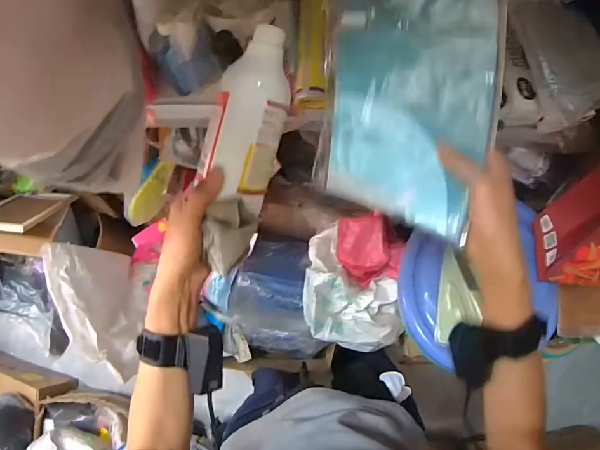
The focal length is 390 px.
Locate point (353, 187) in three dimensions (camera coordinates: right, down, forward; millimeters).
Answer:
(55, -38, 395)

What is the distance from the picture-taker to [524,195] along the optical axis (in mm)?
743

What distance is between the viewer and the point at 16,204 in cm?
93.2

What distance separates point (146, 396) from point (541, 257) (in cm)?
66.8

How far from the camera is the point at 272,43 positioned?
0.34 m

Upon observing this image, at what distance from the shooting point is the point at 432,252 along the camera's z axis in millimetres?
682

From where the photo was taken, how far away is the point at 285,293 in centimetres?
96.9

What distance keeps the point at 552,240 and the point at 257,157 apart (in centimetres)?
59.1

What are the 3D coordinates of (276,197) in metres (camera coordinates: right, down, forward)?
(-0.055, -0.063, 0.896)

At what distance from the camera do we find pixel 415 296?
677 mm

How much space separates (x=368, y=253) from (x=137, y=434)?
1.822ft

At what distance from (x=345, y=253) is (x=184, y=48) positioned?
0.51 meters

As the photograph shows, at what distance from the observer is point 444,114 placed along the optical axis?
32.2 cm

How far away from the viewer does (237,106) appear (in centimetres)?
33.6

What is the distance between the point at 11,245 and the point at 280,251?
2.305ft

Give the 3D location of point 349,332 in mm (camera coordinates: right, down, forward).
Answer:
(115, 238, 849)

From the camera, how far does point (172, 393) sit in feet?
1.18
